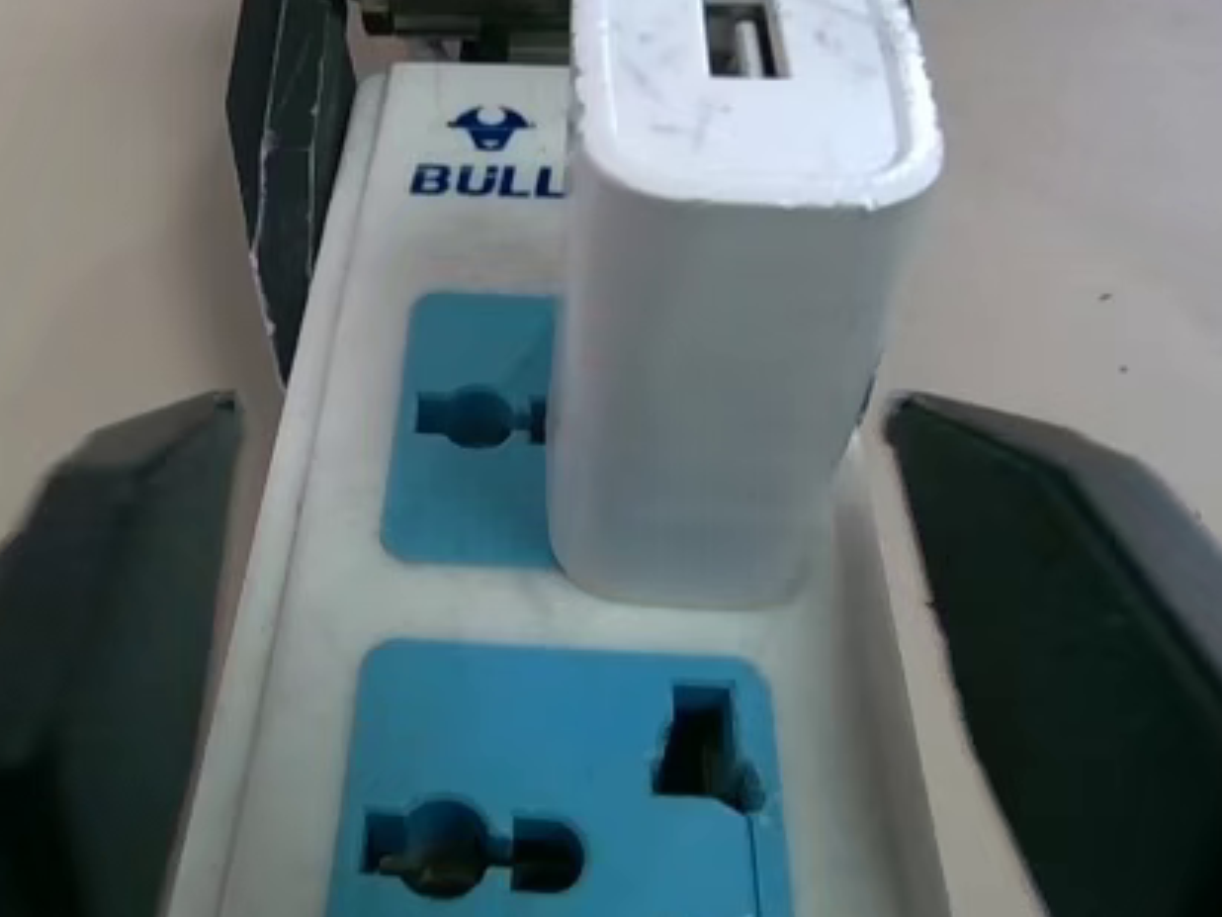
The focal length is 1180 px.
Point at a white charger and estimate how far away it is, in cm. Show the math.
Position in the image: (742, 253)
Edge pixels: (567, 242), (899, 259)
Size in the image = sqrt((899 - 567)**2 + (259 - 242)**2) = 332 px
Actual size ~ 2.1 cm
Distance from the camera = focal length * actual size / size in the image = 1180 * 2.1 / 332 = 7.5 cm
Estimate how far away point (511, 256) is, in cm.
12.9
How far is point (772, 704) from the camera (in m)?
0.10
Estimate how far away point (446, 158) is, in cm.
14.0
